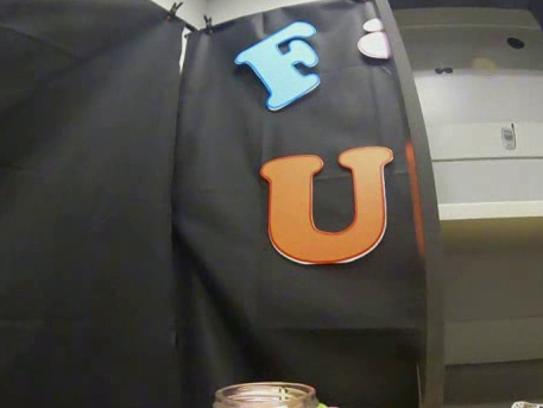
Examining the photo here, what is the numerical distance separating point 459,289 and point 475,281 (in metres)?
0.031

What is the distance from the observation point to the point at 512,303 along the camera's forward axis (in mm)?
480

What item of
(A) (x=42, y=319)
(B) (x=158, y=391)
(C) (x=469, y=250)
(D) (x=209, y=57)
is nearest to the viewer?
(C) (x=469, y=250)

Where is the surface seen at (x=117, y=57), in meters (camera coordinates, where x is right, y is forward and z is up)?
(-0.407, 0.904, 0.467)

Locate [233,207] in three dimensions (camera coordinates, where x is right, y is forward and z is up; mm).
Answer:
(-89, 890, -8)

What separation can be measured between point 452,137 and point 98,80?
2.650 feet

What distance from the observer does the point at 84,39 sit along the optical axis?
831 millimetres

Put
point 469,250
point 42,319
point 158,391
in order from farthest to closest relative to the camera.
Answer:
point 158,391 → point 42,319 → point 469,250

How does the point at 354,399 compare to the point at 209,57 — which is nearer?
the point at 354,399

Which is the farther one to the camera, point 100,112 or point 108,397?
point 100,112

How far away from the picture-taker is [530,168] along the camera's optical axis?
1.662ft

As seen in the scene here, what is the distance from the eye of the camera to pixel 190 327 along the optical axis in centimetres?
84.6

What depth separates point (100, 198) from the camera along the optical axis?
2.592 feet

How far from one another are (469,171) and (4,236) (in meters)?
0.844

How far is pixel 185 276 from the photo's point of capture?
34.62 inches

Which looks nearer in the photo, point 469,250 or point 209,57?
point 469,250

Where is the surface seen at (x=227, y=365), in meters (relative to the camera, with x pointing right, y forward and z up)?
(-0.107, 0.814, -0.427)

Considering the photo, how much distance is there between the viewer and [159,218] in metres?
0.872

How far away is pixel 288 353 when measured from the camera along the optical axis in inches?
30.15

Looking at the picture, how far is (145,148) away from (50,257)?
0.376m

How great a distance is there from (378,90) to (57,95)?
0.749 m

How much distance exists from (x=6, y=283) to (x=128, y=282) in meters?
0.275

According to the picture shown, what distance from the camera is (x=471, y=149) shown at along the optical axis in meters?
0.549
